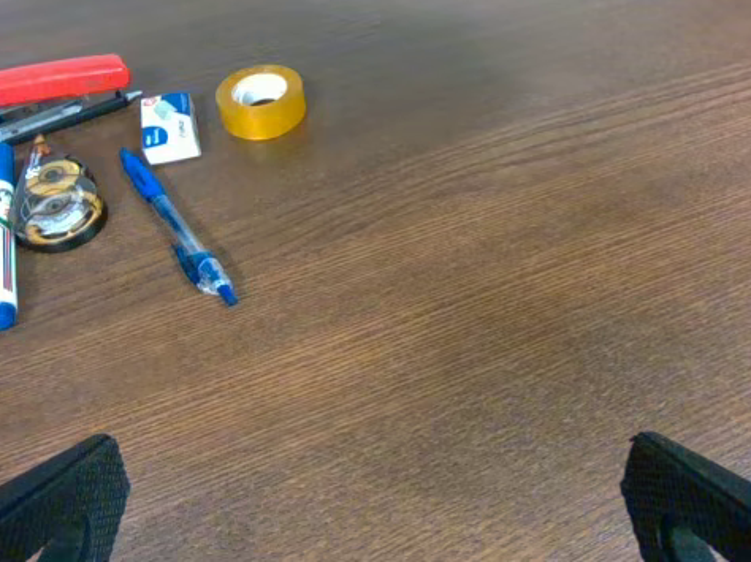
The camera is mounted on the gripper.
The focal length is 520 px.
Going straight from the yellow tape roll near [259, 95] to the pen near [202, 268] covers 13.5 centimeters.
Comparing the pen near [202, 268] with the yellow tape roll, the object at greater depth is the yellow tape roll.
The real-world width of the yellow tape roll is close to 5.2 centimeters.
